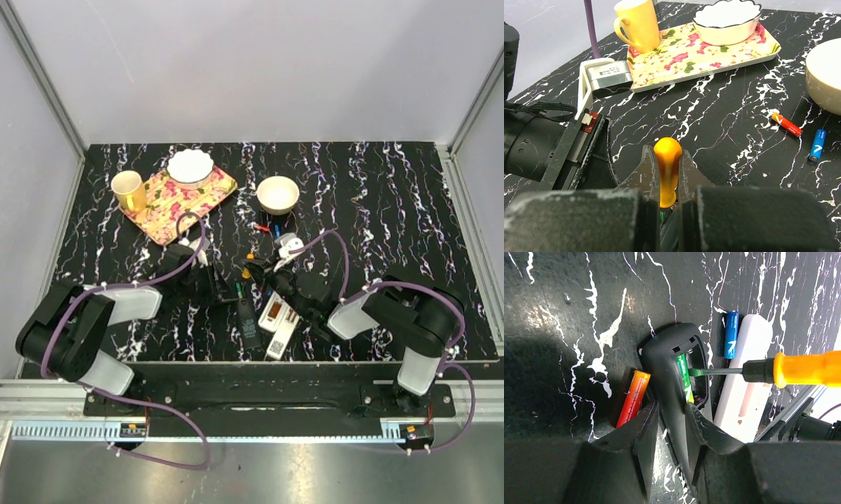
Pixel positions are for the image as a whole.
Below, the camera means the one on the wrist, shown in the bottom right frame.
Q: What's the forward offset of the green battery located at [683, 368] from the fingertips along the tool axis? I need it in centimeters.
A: 1.2 centimeters
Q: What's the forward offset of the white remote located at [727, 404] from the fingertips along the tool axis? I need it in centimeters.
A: 3.2 centimeters
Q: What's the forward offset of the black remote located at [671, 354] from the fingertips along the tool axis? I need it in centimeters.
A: 1.3 centimeters
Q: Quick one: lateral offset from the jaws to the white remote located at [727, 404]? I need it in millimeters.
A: Right: 56 millimeters
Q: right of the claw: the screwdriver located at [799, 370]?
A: Yes
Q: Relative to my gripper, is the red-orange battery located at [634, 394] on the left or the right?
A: Left
